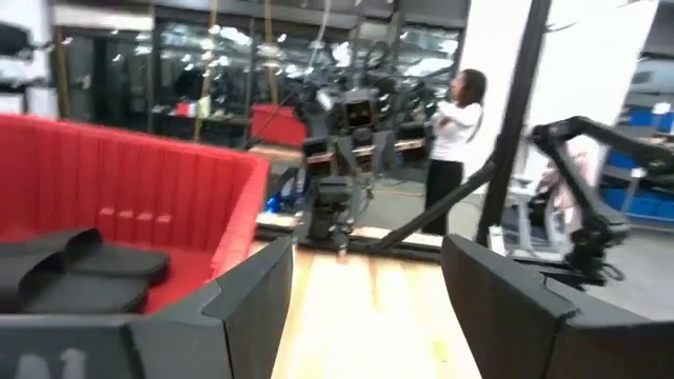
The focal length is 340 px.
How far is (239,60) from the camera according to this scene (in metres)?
4.913

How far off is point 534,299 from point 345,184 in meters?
0.672

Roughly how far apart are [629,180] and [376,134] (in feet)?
19.468

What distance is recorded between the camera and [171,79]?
4.909 m

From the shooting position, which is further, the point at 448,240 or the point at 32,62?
the point at 32,62

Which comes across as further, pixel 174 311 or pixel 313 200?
pixel 313 200

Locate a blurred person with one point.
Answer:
[452, 137]

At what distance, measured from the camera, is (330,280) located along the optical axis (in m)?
0.650

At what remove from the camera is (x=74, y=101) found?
479.2 cm

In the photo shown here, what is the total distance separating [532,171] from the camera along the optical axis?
2.671 meters

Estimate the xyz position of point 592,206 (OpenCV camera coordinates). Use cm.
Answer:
(55.1, 3.0, 73.5)

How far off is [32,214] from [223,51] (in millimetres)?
4938

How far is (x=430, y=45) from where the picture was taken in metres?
4.843

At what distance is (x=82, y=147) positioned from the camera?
22.71 inches

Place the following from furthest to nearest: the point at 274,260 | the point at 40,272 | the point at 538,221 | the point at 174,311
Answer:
the point at 538,221
the point at 40,272
the point at 274,260
the point at 174,311

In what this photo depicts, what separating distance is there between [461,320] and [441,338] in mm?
486

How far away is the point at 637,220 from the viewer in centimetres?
481.5

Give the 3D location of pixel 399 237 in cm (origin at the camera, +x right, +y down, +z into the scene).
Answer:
(13.6, 10.1, 77.1)
